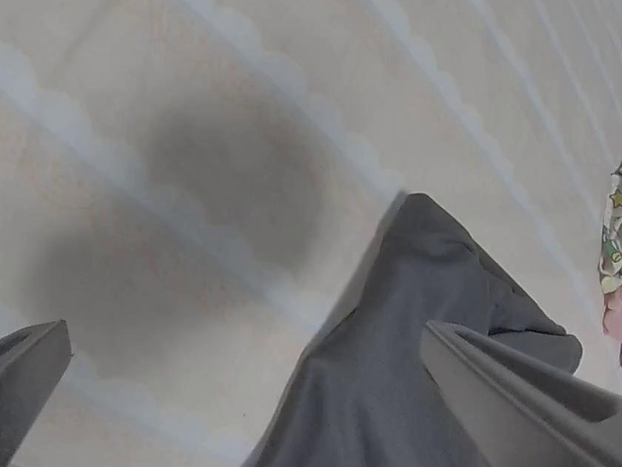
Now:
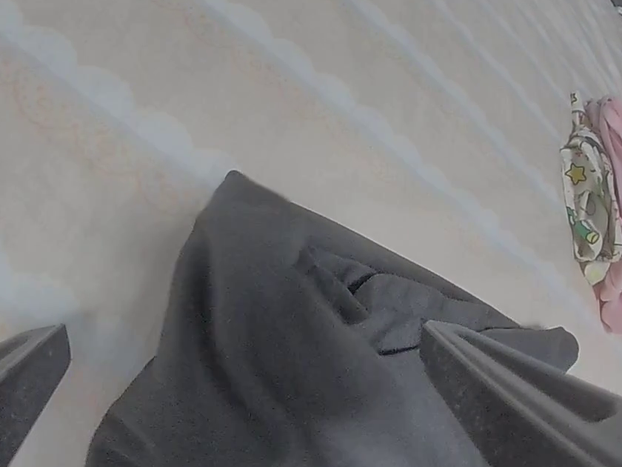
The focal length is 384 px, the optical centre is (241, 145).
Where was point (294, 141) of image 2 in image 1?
[440, 163]
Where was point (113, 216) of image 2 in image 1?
[324, 219]
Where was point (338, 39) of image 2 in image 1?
[479, 73]
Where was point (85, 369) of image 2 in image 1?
[293, 329]
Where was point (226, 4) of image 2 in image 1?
[409, 37]
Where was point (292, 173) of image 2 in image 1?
[436, 188]
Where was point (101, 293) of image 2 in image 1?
[311, 275]
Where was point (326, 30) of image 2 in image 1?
[473, 63]
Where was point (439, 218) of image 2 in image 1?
[516, 228]
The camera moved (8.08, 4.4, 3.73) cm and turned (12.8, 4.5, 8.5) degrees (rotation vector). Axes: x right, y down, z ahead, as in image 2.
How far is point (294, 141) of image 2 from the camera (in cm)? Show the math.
Same point in image 1: (440, 163)
Lens distortion: too large to triangulate
Depth by eye ≈ 17.9 cm
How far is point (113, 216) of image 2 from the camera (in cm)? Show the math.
Same point in image 1: (324, 219)
Lens distortion: small
Corrected for the turn = (324, 219) rotated by (-12.8, -4.5, -8.5) degrees = (314, 299)
Disparity in x = 314 - 113 = 201 px
Pixels from centre = 314 - 241 = 73 px
Depth = (focal length × move right - pixels from centre × move ahead) / disparity = (384 × 8.08 - 73 × 3.73) / 201 = (3102.72 - 272.29) / 201 = 2830.43 / 201 = 14.1 cm
